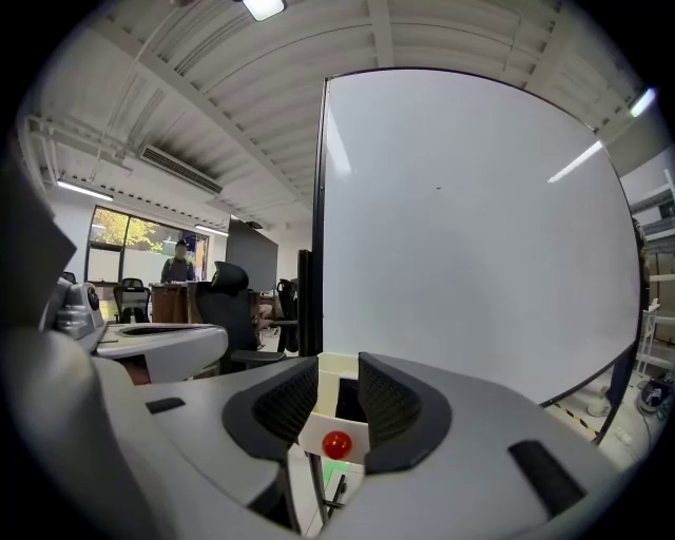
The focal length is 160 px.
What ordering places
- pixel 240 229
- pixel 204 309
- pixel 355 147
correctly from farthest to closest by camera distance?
pixel 240 229
pixel 204 309
pixel 355 147

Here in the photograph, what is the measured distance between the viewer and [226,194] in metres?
2.815

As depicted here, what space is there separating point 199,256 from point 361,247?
512.2 centimetres

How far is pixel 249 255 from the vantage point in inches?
59.46

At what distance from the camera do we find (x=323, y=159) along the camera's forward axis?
0.272 metres

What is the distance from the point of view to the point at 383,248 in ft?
0.744

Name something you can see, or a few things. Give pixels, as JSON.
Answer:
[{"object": "eraser", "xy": [347, 399]}]

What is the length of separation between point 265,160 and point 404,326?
302.5 centimetres

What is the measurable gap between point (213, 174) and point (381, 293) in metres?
3.492

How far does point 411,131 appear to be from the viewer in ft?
0.756

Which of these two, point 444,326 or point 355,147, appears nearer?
point 444,326

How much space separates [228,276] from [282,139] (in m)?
2.265

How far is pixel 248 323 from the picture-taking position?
2.999 ft

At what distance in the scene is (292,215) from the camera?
3992 millimetres

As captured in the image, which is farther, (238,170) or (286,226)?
(286,226)

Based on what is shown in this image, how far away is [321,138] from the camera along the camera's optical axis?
284 mm

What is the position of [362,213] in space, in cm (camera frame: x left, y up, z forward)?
(-3.7, 8.6, 24.0)

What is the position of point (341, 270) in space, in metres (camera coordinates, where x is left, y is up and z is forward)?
(-0.004, -0.003, 0.238)
